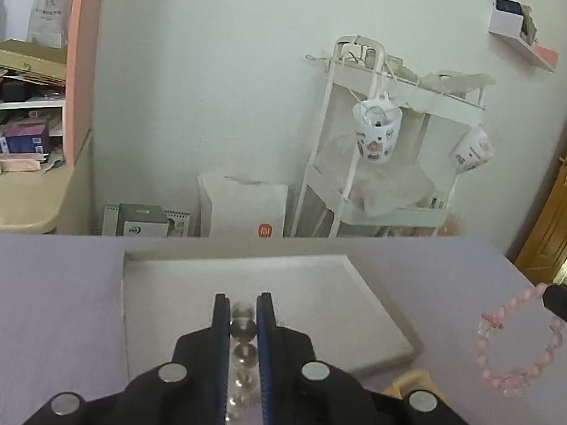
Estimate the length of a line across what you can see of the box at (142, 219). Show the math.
True size ≈ 10.1 cm
Edges: (118, 219), (168, 221)
Apparent size = √((168 - 118)² + (221 - 219)²) = 50 px
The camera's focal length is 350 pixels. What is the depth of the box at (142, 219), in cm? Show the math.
Distance = focal length · true size / apparent size = 350 · 10.1 / 50 = 70.7 cm
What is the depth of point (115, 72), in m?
0.749
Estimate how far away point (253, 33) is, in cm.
77.9
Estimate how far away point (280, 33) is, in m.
0.794
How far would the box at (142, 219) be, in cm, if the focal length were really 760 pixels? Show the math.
Distance = focal length · true size / apparent size = 760 · 10.1 / 50 = 153.5 cm
